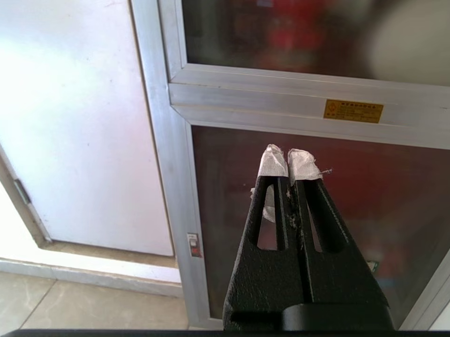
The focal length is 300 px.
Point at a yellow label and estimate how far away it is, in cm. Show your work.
Pixel: (360, 111)
Opposite edges: (325, 108), (381, 113)
Size in the image = sqrt((381 - 325)^2 + (113 - 108)^2) = 56 px
True size ≈ 9.4 cm
Depth = focal length * true size / size in the image = 300 * 9.4 / 56 = 50.4 cm
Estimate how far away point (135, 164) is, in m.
0.917
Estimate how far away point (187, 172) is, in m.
0.621
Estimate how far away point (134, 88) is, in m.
0.769
